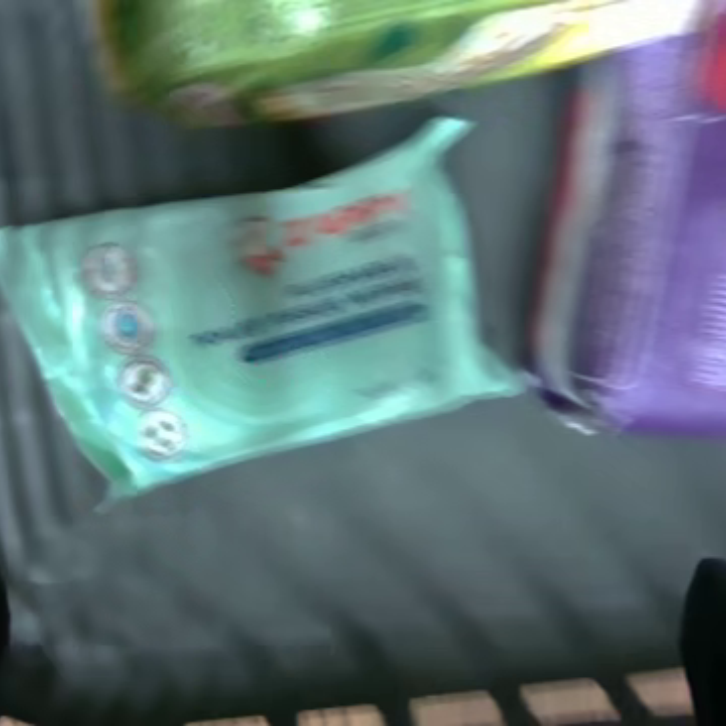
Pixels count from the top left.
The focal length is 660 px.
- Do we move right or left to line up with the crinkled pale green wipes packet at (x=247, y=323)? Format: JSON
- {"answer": "left"}
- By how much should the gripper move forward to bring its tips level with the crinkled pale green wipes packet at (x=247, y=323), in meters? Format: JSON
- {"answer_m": 0.091}
